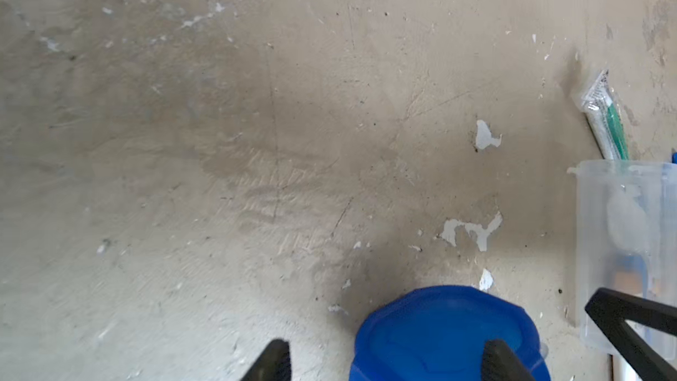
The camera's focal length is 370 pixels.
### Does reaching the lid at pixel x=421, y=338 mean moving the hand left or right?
Right.

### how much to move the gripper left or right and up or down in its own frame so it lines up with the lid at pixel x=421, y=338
Right: 1.4 cm / down: 6.1 cm.

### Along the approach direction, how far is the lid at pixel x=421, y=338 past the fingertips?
5.4 cm.

